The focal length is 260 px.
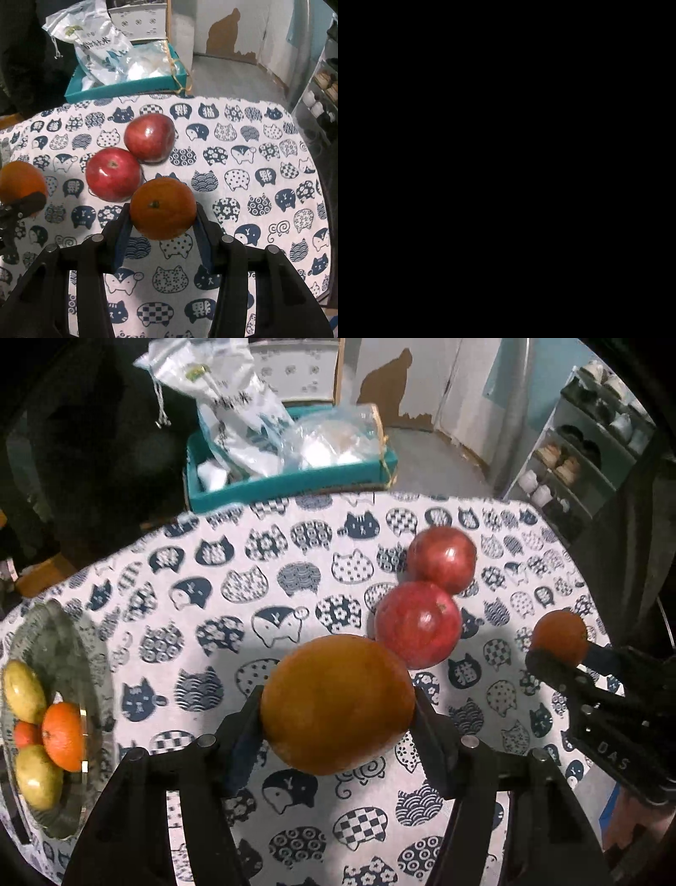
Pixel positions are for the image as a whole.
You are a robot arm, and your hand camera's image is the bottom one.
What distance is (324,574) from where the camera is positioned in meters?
0.240

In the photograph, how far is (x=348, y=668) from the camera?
0.084 m

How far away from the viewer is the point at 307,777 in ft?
0.534

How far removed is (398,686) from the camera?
0.288 feet

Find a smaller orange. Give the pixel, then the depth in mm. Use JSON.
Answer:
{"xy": [559, 635], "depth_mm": 115}

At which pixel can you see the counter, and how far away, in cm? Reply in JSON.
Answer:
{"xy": [236, 599], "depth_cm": 21.3}

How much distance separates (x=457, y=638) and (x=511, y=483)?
115.8 cm

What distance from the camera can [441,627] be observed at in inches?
6.74

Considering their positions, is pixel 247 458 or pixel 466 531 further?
pixel 247 458

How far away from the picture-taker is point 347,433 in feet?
1.168

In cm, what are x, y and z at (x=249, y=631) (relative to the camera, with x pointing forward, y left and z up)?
(20.3, 7.0, -0.7)

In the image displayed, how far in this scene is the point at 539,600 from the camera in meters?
0.267

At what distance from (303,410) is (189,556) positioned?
48.1 cm

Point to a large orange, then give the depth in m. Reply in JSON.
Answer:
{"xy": [337, 703], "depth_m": 0.079}

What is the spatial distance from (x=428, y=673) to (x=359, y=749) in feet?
0.499

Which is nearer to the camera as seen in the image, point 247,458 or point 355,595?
point 355,595

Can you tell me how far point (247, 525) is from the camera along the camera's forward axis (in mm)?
236

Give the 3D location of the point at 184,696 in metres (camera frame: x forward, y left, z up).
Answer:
(0.164, 0.112, -0.055)

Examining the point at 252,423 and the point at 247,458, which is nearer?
the point at 252,423

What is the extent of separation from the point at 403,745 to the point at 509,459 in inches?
56.53
